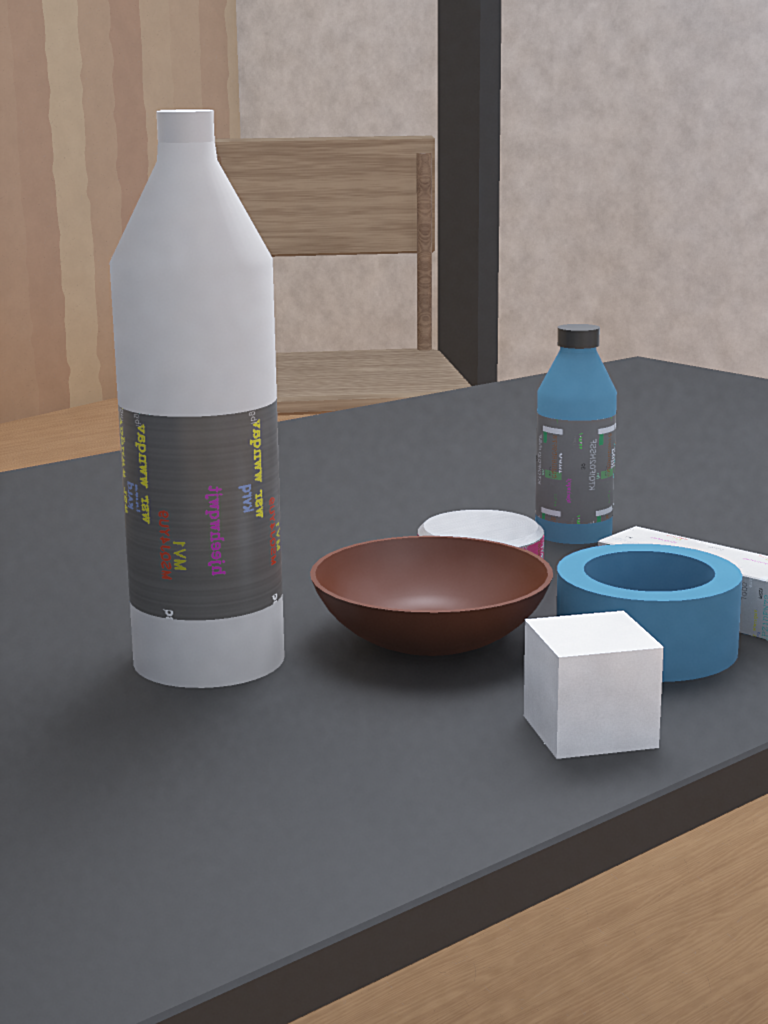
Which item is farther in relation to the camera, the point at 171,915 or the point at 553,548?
the point at 553,548

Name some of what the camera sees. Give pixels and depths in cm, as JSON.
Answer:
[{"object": "bottle", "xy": [198, 421], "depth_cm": 81.1}, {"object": "bowl", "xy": [431, 586], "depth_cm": 97.3}]

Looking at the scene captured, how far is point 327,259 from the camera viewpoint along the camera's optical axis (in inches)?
191.30

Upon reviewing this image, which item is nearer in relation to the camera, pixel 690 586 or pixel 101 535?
pixel 690 586

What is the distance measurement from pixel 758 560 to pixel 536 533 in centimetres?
14.9

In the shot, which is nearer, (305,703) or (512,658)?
(305,703)

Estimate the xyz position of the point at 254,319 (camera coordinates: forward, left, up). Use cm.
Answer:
(81.4, 6.9, 10.3)

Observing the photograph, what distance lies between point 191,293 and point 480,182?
289.0 cm

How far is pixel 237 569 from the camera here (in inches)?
33.09

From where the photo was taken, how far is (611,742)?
2.511ft

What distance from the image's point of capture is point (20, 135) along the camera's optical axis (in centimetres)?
427.9

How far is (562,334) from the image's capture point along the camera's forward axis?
1082mm

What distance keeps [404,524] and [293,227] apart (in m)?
1.713

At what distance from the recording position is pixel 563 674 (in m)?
0.749

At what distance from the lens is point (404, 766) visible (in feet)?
2.475

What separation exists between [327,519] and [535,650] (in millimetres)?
412

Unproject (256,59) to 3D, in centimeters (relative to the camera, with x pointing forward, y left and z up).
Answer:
(485.4, 40.5, 143.9)

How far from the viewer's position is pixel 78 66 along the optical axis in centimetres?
440.0
